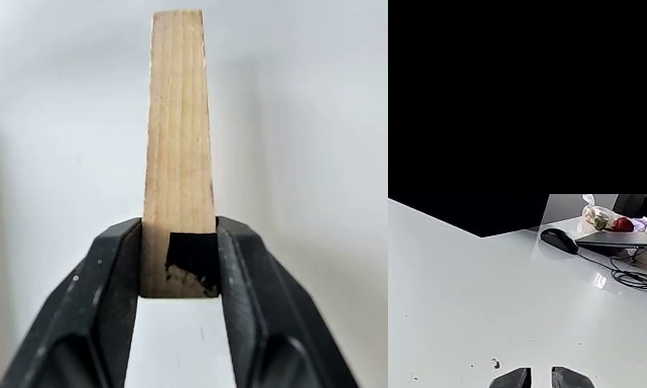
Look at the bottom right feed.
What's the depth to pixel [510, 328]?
about 36.0 cm
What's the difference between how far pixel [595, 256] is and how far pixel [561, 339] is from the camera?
about 46.4 cm
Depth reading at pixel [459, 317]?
about 34.7 cm
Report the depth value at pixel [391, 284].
about 37.1 cm
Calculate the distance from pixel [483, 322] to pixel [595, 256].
about 55.5 cm
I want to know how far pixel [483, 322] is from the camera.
about 35.3 cm
